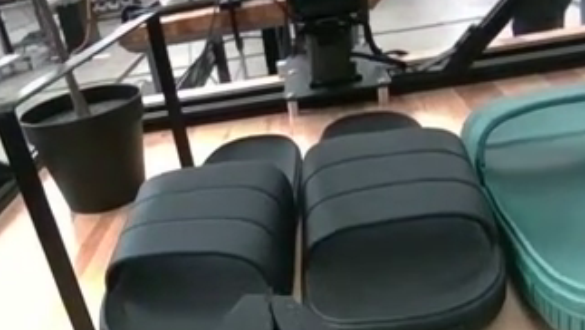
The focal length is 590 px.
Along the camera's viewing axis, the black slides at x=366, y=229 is 0.286 metres out.
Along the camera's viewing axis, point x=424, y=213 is 0.286 metres out.
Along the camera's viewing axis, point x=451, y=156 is 0.313 metres out.
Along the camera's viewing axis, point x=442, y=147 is 0.318 metres out.
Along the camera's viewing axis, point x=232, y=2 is 1.847 metres out.
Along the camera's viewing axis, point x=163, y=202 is 0.308 metres out.
